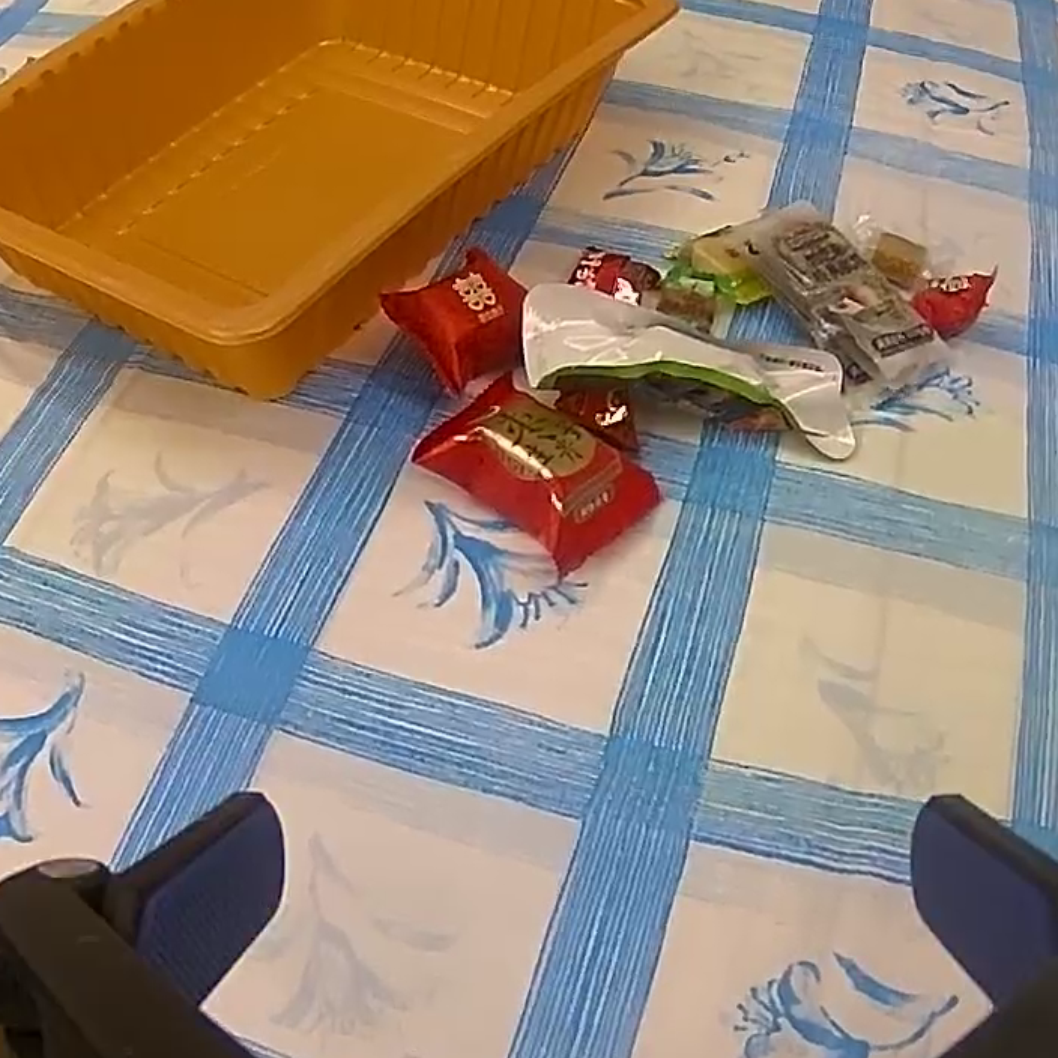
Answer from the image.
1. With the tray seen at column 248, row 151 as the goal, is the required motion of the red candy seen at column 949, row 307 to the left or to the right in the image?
left
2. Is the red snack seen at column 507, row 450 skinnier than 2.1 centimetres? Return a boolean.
false
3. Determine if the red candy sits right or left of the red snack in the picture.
right
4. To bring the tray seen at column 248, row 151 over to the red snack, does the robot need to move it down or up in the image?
down
